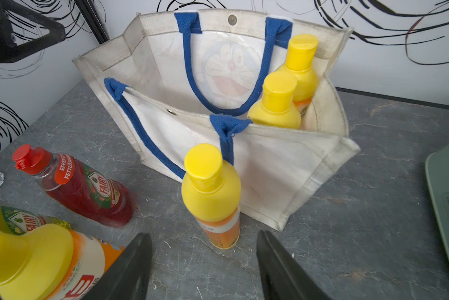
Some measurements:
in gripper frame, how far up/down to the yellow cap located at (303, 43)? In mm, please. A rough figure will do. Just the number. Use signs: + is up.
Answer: 84
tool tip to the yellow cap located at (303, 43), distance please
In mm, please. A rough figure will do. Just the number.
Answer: 192
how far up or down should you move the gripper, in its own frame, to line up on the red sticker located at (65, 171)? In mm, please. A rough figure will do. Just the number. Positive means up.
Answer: -58
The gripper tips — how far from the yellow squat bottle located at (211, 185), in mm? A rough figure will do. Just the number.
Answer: 41
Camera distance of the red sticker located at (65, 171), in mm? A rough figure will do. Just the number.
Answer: 240
